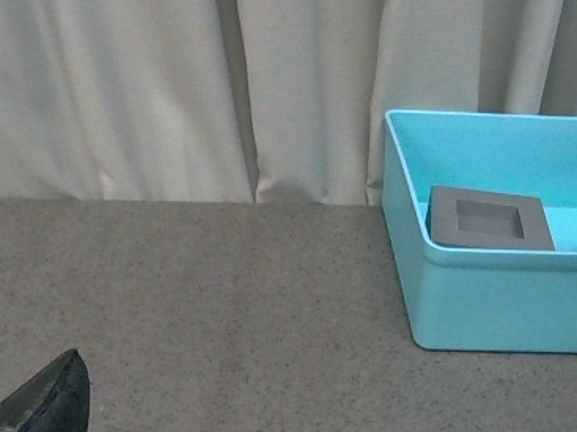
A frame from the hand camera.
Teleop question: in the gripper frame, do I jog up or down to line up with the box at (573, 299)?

down

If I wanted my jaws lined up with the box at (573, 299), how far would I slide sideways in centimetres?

19.7 right

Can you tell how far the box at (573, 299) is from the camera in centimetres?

44.6

